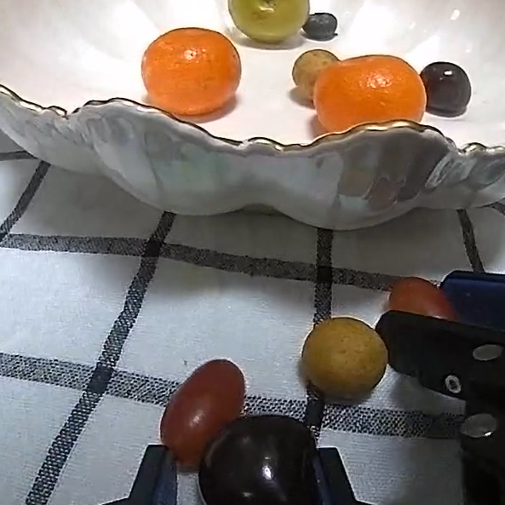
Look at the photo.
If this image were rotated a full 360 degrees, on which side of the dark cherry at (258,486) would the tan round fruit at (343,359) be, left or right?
right

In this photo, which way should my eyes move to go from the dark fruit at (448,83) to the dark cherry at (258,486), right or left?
left

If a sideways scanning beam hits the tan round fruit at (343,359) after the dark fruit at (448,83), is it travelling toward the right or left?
left

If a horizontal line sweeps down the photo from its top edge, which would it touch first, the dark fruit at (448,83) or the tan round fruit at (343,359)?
the dark fruit

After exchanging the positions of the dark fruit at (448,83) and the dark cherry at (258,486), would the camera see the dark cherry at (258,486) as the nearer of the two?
no

